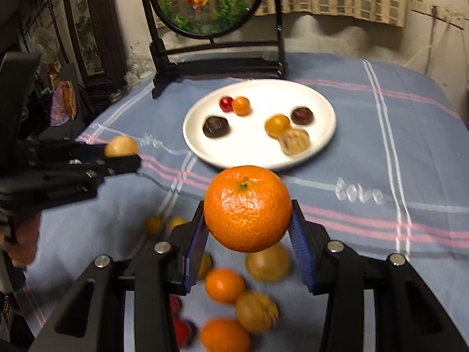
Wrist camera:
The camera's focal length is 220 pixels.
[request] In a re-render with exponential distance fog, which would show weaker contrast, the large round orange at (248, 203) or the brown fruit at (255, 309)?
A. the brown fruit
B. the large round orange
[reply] A
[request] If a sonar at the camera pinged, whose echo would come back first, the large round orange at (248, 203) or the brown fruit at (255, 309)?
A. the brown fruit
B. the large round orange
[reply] B
